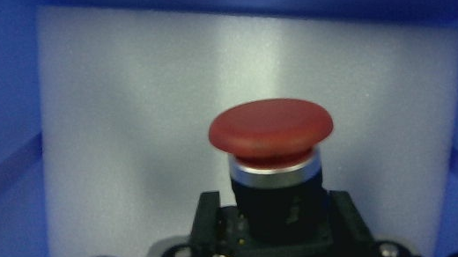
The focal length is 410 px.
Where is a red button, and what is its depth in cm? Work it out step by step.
Position in the image: (272, 134)
Opposite edges: (209, 133), (329, 133)
Size in pixels = 329 - 209 = 120 px
Physical size ~ 4.1 cm
Depth = focal length * physical size / size in pixels = 410 * 4.1 / 120 = 14.0 cm
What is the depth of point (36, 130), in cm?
16.8
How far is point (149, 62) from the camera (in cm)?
17.2
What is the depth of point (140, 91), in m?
0.17
